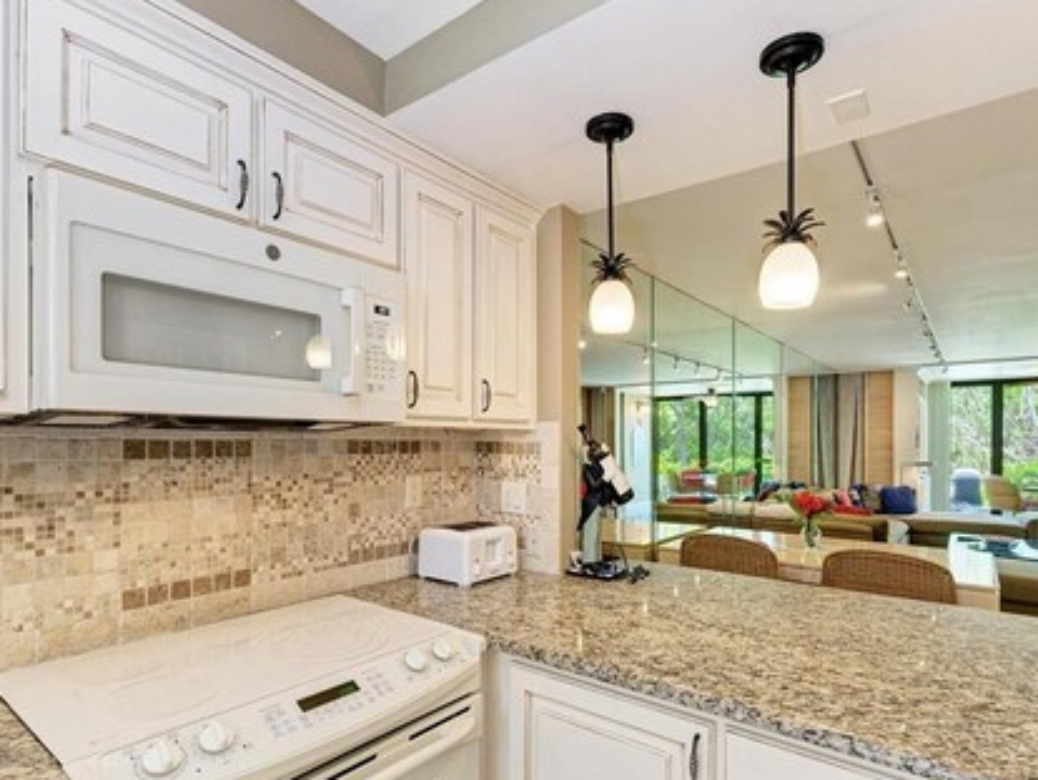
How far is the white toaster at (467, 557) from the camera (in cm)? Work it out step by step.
Opposite edges: (416, 553), (518, 553)
Actual size ≈ 34.6 cm
Size in pixels = 518 - 416 = 102 px
Focal length ≈ 610 px
Distance from the camera = focal length × actual size / size in pixels = 610 × 34.6 / 102 = 206.9 cm
